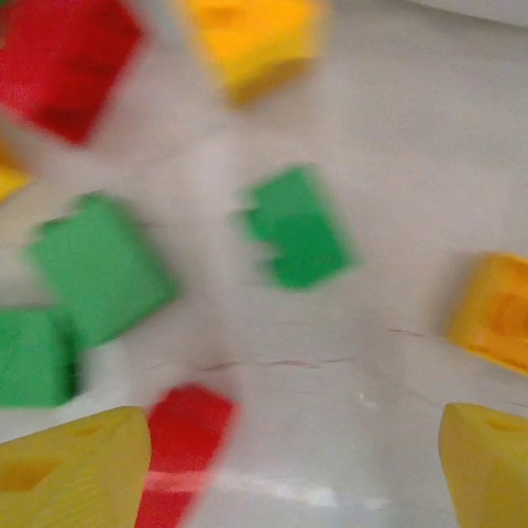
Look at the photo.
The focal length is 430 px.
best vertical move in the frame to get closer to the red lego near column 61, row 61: up
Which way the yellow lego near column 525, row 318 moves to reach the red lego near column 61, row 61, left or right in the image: left.
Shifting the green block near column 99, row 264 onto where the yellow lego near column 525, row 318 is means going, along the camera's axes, 13.0 cm right, 1.6 cm down and 0.2 cm back.
